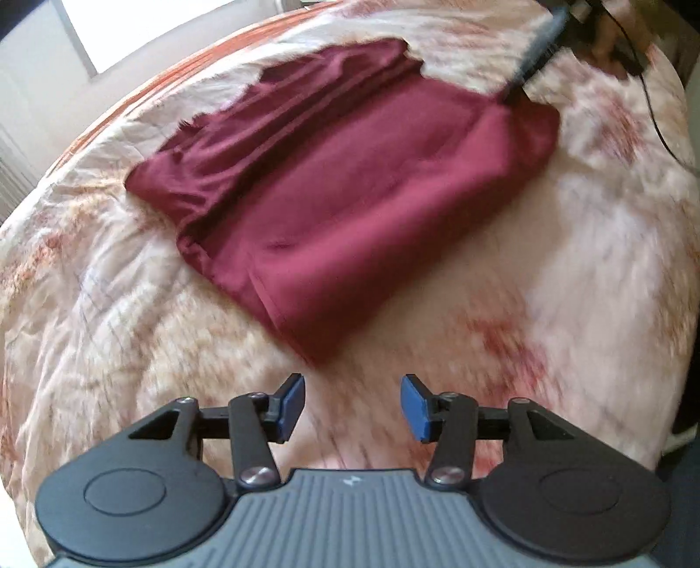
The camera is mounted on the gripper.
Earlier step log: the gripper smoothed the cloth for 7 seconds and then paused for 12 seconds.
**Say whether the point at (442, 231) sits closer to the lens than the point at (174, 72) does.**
Yes.

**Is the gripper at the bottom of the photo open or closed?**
The gripper is open, with a gap between its two fingers.

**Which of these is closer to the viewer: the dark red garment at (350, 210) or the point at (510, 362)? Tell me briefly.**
Should be the point at (510, 362).

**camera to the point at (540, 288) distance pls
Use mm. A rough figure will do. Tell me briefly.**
About 227 mm.

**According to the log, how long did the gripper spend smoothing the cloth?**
It spent 7 seconds smoothing the cloth.

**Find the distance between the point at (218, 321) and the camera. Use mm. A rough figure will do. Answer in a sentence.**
I'd estimate 253 mm.

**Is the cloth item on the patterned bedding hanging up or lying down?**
It is lying down, spread over the bedding and partly folded.

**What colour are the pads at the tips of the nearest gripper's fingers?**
Blue

